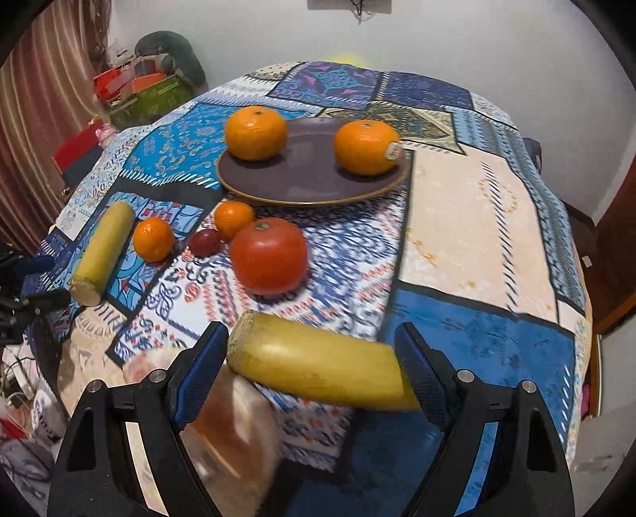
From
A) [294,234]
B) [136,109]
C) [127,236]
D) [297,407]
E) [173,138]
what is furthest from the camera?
[136,109]

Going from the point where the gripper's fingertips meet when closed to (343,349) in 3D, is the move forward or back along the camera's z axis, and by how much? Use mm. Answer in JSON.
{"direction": "back", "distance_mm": 19}

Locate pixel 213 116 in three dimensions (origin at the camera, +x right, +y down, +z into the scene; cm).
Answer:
(-16.8, -25.4, 34.7)

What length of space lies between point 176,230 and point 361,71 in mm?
568

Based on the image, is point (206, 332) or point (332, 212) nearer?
point (206, 332)

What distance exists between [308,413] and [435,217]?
0.609 feet

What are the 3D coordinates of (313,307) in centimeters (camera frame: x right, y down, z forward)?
(0.2, 2.7, 15.4)

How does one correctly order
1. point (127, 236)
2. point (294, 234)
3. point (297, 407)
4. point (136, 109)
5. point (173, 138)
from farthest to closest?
point (136, 109), point (173, 138), point (127, 236), point (294, 234), point (297, 407)

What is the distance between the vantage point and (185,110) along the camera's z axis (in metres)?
0.392

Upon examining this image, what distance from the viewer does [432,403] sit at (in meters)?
0.067

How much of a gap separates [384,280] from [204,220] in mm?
158

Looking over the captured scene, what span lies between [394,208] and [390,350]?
132mm

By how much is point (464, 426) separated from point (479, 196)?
0.242 metres

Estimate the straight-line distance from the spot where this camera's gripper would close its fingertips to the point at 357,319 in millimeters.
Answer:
35

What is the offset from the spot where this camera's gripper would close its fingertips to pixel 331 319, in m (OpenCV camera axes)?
(0.012, -0.002, 0.020)

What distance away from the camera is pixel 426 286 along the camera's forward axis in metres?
0.160

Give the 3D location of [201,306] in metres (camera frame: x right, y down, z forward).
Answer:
(-0.074, 0.029, 0.155)

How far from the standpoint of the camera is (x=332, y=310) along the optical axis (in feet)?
0.501

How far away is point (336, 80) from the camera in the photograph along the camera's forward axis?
0.440m

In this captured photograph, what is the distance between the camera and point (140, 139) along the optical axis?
29.0cm

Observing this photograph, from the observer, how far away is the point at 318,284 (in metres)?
0.163

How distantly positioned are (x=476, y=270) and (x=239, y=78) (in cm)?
57.7

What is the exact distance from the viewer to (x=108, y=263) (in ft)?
0.538

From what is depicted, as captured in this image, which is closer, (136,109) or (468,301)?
(468,301)

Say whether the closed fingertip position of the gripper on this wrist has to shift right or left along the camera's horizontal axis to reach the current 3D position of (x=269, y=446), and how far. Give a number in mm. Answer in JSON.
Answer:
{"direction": "left", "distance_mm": 20}

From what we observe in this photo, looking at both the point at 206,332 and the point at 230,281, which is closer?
the point at 206,332

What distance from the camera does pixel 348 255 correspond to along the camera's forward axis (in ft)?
0.572
